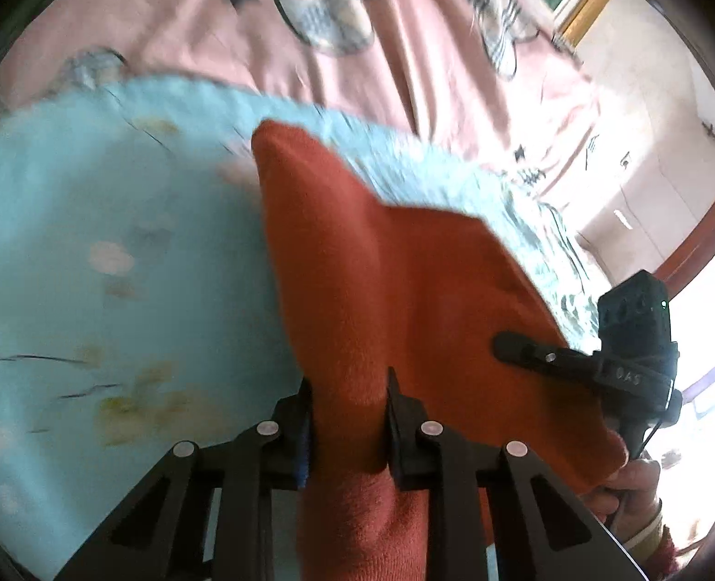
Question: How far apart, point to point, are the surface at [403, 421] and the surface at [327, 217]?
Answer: ~97 mm

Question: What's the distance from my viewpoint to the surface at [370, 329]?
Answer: Roughly 106 mm.

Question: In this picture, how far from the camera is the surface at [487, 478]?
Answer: Somewhere near 61 mm.

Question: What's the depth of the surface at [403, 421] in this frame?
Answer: 82 mm, roughly.

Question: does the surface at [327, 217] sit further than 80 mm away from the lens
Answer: yes

